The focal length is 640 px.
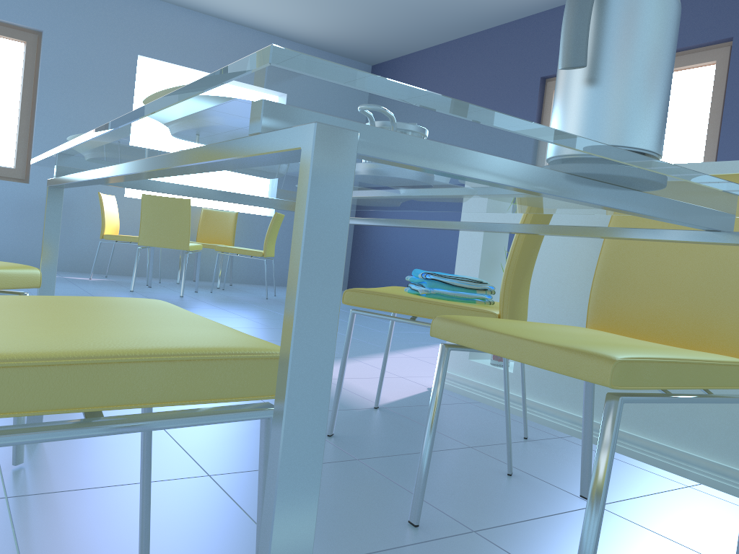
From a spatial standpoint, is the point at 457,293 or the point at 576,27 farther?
the point at 457,293

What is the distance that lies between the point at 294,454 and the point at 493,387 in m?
1.87

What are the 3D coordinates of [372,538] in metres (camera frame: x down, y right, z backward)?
(0.44, 0.00, -1.07)

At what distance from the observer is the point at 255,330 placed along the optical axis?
334 cm

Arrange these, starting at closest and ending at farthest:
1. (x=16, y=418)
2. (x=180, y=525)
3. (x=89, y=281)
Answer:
(x=180, y=525) < (x=16, y=418) < (x=89, y=281)

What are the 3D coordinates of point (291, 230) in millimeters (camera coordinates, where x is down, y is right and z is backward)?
(-487, -819, -6691)

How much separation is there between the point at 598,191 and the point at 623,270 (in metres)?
0.66

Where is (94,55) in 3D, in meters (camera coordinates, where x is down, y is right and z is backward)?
(-1.91, -2.36, -5.49)

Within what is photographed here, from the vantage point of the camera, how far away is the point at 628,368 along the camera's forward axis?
2.71 ft

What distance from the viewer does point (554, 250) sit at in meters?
2.02

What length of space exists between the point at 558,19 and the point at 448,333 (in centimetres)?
453

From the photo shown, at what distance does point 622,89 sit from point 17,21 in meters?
5.79

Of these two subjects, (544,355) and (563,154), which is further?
(544,355)

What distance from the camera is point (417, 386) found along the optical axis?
2.37 meters

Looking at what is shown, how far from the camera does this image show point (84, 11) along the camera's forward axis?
213 inches

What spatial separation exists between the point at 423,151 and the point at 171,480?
0.95 meters

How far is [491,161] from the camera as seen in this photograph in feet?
1.89

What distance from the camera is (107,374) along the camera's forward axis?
49 cm

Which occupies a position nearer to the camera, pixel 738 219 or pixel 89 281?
pixel 738 219

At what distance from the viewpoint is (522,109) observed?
5142 mm

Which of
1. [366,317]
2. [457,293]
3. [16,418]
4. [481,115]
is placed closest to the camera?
[481,115]

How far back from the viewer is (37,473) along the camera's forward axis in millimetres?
1188

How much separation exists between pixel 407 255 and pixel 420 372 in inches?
145
